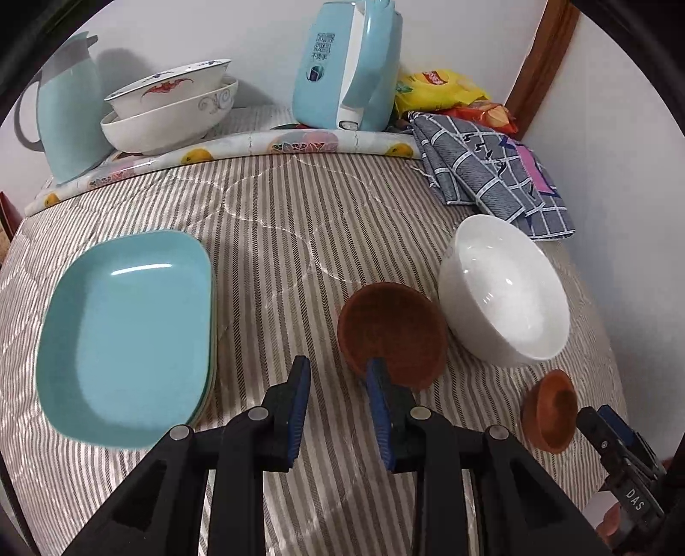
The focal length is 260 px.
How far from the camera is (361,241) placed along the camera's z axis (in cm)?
22.2

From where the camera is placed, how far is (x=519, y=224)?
0.28 m

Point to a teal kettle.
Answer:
(351, 64)

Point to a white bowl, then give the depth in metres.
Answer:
[505,291], 0.199 metres

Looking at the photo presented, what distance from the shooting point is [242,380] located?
15.2 cm

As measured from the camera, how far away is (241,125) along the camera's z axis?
301mm

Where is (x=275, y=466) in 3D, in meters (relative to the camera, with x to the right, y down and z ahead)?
(-0.018, 0.050, 0.064)

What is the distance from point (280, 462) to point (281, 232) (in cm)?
18.3

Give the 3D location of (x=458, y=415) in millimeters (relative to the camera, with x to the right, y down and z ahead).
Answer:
(86, 85, 161)

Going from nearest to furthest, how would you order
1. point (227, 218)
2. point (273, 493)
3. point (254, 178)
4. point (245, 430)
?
point (245, 430), point (273, 493), point (227, 218), point (254, 178)

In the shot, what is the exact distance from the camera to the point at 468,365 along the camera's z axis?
7.11 inches

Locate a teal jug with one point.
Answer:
(68,124)

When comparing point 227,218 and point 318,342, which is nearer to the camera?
point 318,342

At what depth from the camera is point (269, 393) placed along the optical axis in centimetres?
9.0

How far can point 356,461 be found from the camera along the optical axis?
138 millimetres

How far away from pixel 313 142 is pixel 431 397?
0.915 ft

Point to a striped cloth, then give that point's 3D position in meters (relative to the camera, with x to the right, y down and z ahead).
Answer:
(273, 223), at (-0.056, -0.064, 0.217)

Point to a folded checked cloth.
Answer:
(488, 167)

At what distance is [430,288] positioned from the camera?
0.693ft

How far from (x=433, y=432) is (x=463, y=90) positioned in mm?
476

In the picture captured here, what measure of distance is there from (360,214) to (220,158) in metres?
0.17

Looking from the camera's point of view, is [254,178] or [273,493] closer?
[273,493]
